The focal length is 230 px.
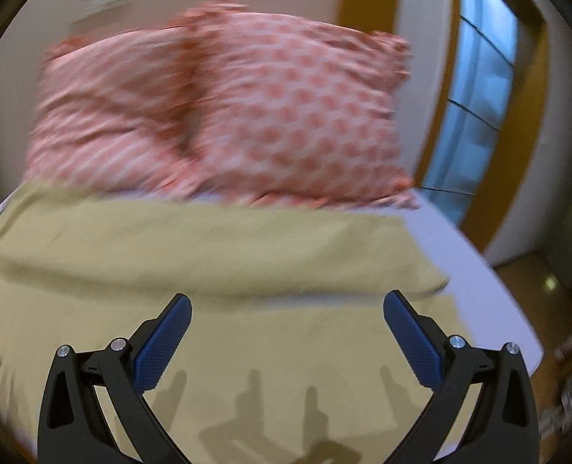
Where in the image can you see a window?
[472, 108]

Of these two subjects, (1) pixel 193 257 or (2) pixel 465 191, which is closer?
(1) pixel 193 257

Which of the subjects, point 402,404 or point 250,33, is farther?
point 250,33

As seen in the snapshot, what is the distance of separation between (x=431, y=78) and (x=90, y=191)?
88.3cm

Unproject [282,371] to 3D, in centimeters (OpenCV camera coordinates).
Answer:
(-0.3, 12.2, 17.7)

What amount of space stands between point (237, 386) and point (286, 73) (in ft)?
1.387

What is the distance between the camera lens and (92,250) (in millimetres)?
232

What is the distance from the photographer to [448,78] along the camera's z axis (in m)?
0.464

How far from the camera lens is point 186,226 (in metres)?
0.310

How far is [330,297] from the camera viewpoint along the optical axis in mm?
246

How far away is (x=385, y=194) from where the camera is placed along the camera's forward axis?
43.3 cm

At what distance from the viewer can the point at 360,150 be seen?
0.363 metres

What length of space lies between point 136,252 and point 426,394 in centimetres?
36.6

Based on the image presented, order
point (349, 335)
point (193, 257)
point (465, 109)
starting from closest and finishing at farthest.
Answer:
point (349, 335)
point (193, 257)
point (465, 109)

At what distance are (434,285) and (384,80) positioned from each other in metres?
0.387

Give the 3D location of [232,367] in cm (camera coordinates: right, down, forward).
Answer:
(-4.7, 11.8, 17.3)

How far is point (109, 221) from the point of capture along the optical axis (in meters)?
0.291

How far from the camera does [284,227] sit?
1.127 feet
